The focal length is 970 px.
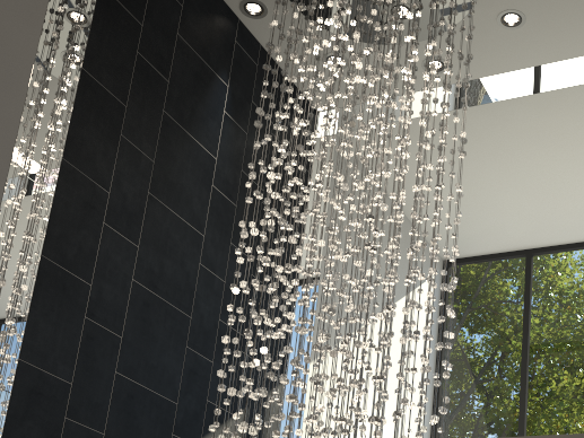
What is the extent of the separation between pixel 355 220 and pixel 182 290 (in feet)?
4.63

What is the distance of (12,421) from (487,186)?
5012 mm

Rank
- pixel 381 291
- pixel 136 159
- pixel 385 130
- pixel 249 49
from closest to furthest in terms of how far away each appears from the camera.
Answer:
pixel 385 130, pixel 136 159, pixel 249 49, pixel 381 291

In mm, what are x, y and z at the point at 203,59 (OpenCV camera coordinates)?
(-545, -990, 6647)

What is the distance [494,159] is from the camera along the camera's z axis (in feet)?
26.7

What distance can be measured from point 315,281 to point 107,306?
1133mm

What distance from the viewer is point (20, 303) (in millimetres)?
4901

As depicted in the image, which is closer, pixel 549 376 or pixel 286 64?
pixel 286 64

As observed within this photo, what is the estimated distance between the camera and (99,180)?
5.57 metres

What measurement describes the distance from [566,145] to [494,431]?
2674mm

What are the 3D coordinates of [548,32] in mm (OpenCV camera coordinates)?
(1727, -1238, 6739)

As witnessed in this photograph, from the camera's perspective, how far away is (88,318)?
5284 millimetres

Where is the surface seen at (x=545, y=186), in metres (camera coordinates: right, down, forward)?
(2.17, -0.28, 8.38)

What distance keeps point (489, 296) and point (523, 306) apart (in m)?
0.38

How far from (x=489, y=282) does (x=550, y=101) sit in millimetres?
2547

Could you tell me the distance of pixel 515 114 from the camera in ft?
24.8

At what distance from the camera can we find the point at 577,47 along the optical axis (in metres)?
6.83

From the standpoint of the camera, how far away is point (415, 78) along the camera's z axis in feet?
20.4

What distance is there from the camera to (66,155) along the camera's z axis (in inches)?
212

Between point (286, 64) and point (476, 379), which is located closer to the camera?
point (286, 64)

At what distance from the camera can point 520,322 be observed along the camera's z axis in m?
9.07

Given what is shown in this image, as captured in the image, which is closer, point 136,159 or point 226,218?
point 136,159

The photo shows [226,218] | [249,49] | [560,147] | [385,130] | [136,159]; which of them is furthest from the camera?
[560,147]
